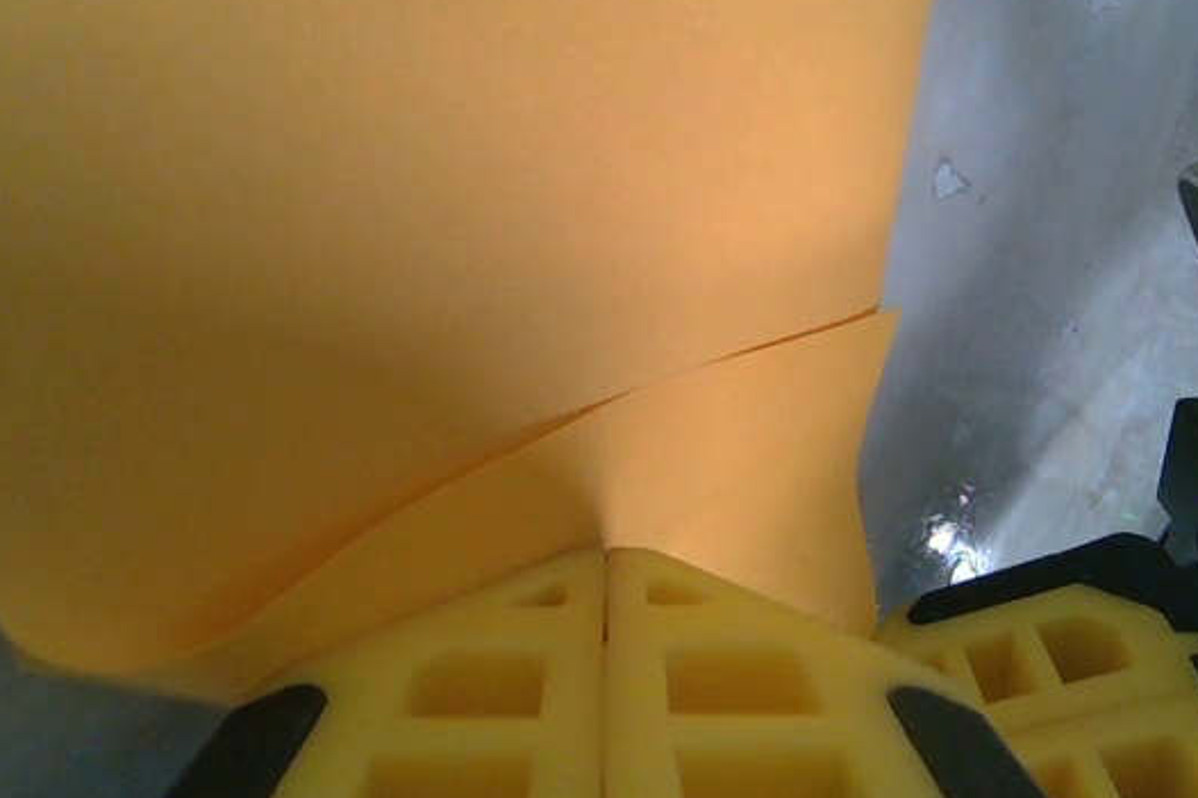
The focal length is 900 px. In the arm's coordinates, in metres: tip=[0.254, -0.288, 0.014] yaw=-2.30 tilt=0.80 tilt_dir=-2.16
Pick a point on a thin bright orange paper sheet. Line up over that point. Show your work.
Thin bright orange paper sheet: pixel (387, 89)
Spot straight below the gripper: (594, 587)
Gap right in the picture ≈ -0.021 m
Gap up in the picture ≈ 0.055 m
Picture right, in the arm's axes = (cos(yaw), sin(yaw)) = (cos(-2.30), sin(-2.30)) = (-0.666, -0.746)
Picture up, in the arm's axes = (-sin(yaw), cos(yaw)) = (0.746, -0.666)
Move = gap right * picture right + gap up * picture up = -0.021 * (-0.666, -0.746) + 0.055 * (0.746, -0.666) = (0.055, -0.021) m
Target = tip + move = (0.254, -0.288) + (0.055, -0.021) = (0.309, -0.309) m
Distance to move = sqrt(0.055^2 + (-0.021)^2) = 0.059 m
Lined up to begin with (within 0.02 m)? 0.059 >= 0.02, so no
